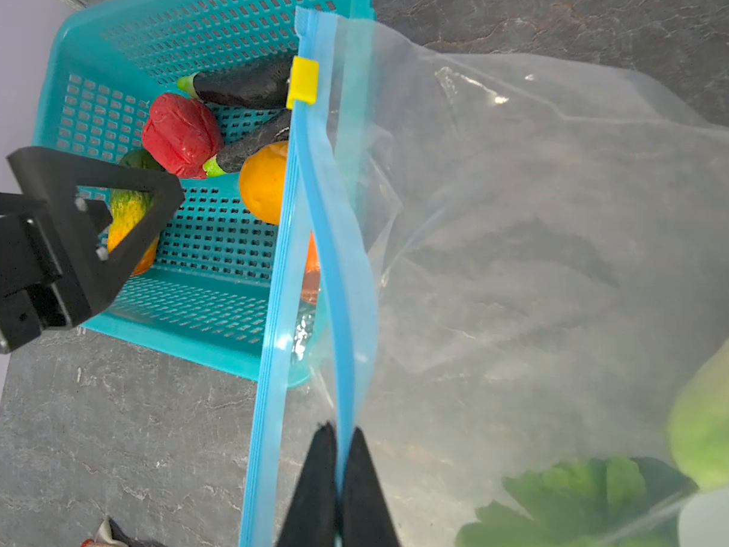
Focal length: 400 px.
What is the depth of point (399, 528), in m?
0.27
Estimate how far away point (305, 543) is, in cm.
6.2
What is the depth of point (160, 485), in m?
0.39
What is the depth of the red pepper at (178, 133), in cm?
38.4
